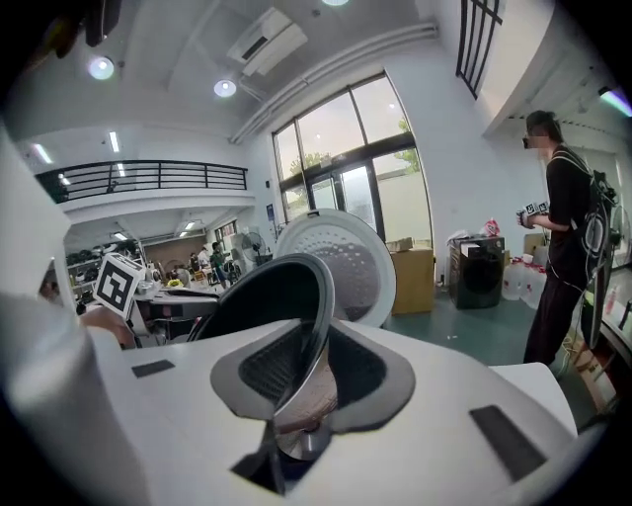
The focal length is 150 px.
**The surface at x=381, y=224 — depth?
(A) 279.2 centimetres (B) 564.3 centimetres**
A

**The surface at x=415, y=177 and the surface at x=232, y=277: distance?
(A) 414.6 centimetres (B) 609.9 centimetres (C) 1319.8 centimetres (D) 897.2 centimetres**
A

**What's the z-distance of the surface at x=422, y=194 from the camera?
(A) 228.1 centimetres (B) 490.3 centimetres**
A

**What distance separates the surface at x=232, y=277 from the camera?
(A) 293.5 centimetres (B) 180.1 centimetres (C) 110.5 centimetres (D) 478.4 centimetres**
A

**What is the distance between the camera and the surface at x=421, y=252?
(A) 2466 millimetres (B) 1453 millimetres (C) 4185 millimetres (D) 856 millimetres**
B

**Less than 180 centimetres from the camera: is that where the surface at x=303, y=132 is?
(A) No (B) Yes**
A

